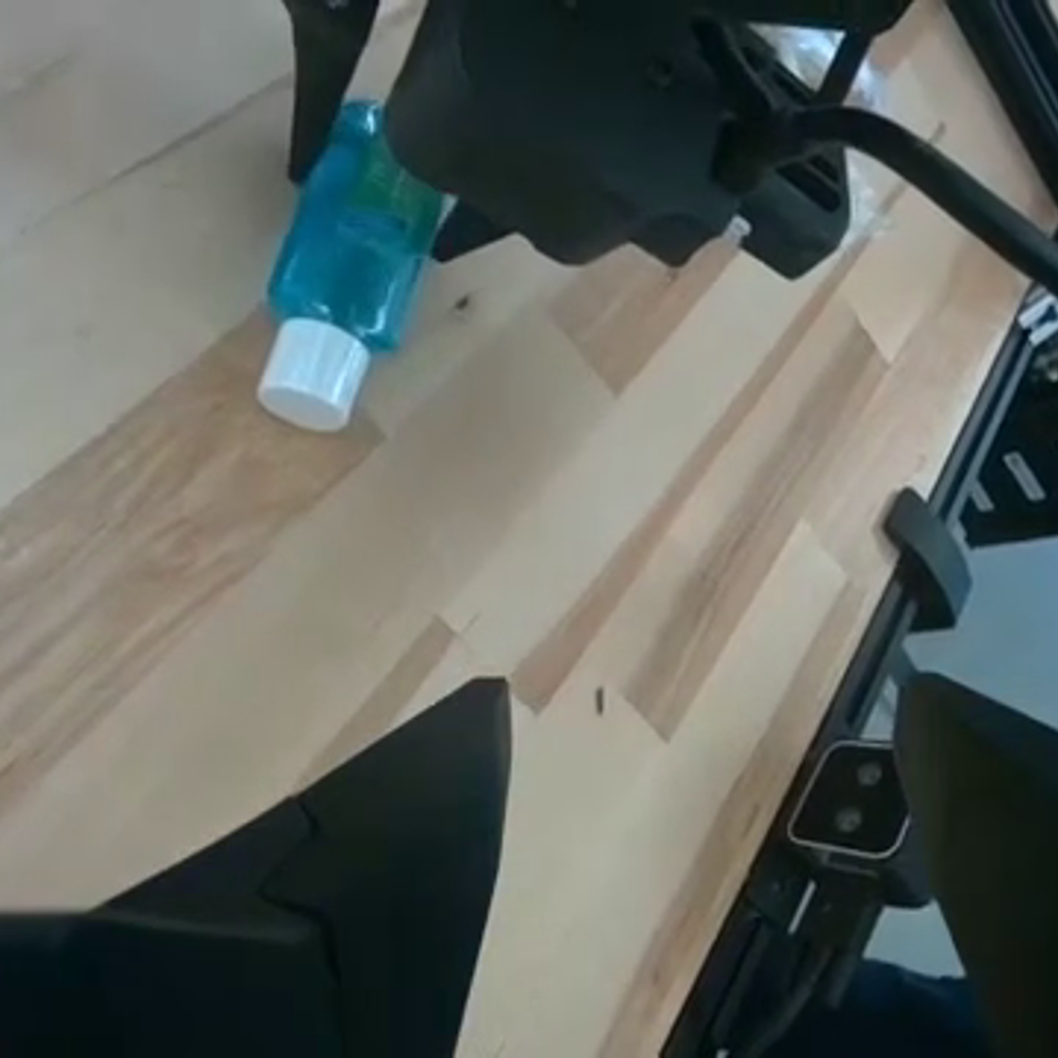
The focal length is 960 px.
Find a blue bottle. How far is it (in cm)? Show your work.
Location: (345, 251)
Edges: (284, 245), (414, 290)
Apparent size = sqrt((414 - 284)^2 + (290 - 245)^2) = 138 px
Real size: about 3.4 cm
Depth = focal length * real size / apparent size = 960 * 3.4 / 138 = 23.7 cm
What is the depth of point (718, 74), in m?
0.17
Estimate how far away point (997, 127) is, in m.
0.54
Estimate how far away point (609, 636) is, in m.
0.30
